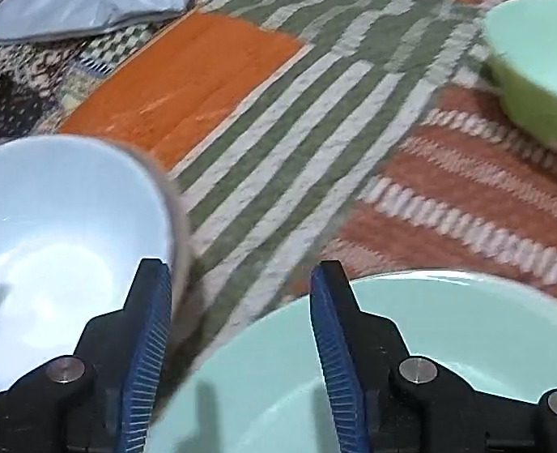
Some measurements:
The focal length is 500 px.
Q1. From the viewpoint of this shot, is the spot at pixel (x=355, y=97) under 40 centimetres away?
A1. yes

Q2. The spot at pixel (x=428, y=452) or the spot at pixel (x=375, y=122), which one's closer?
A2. That's the spot at pixel (x=428, y=452).

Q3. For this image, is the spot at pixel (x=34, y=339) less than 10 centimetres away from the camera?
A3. no

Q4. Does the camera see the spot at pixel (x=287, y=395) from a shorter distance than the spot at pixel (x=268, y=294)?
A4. yes

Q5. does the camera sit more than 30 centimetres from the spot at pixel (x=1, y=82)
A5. yes

